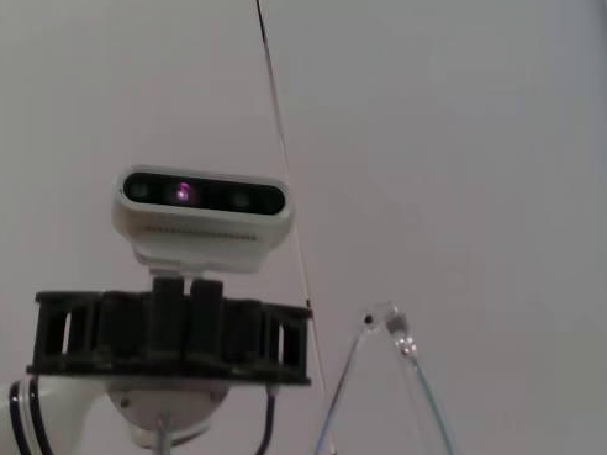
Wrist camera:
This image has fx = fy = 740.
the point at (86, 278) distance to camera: 30 inches
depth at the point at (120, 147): 31 inches
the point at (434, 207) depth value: 31 inches
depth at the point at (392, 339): 30 inches
